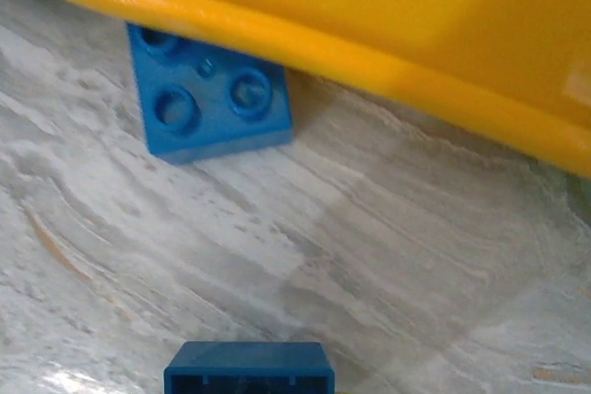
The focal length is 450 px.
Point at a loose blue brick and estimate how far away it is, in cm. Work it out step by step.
Location: (208, 94)
Opposite edges: (139, 97), (283, 71)
Size in the image = √((283 − 139)² + (97 − 71)²) = 146 px
Real size ≈ 3.1 cm
Distance = focal length × real size / size in the image = 450 × 3.1 / 146 = 9.6 cm
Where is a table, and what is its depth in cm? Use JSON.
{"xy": [13, 261], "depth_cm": 12.1}
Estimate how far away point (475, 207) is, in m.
0.11
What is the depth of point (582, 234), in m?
0.10
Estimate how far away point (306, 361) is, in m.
0.09
